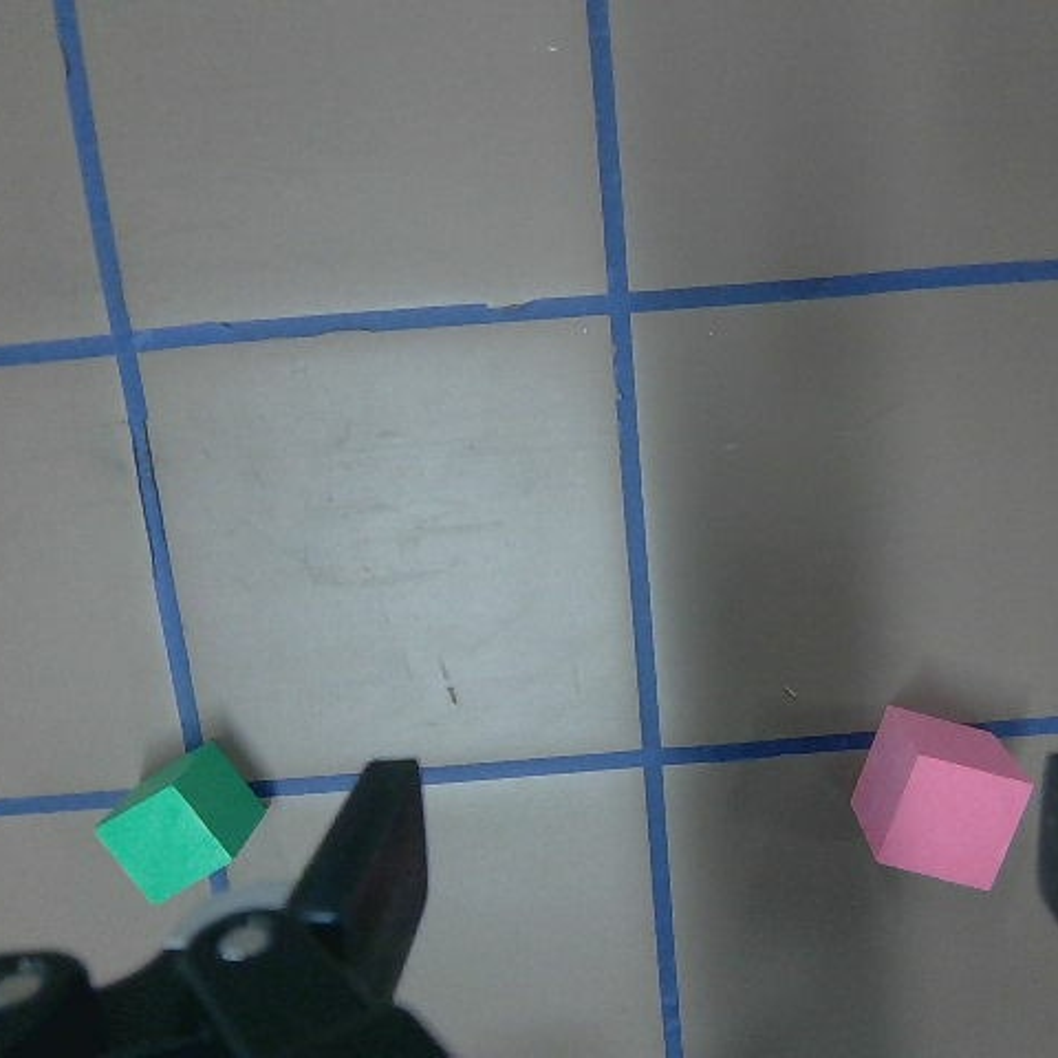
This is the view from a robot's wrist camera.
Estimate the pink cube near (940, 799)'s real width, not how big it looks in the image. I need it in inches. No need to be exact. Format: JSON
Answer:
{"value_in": 3}
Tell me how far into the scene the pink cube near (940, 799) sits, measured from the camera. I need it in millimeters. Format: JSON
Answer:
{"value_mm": 488}
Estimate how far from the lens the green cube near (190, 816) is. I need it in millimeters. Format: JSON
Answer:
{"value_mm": 494}
